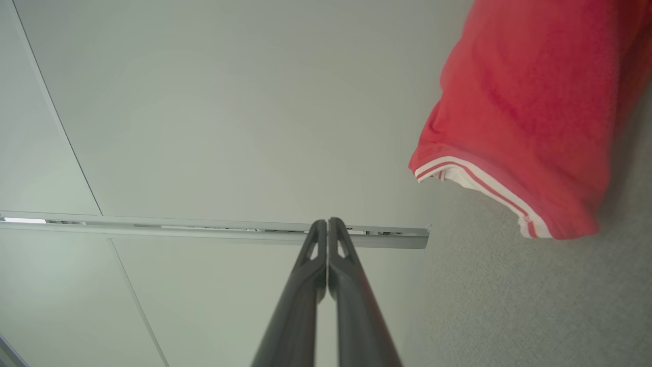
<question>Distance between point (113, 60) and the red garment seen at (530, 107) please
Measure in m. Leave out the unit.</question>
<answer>0.799</answer>
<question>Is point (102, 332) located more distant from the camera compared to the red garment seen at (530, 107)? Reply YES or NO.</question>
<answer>YES</answer>
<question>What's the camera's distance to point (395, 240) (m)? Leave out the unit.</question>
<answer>0.737</answer>
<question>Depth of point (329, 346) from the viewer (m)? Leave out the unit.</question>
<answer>0.934</answer>
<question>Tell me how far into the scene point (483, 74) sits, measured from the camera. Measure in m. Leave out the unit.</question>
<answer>0.187</answer>
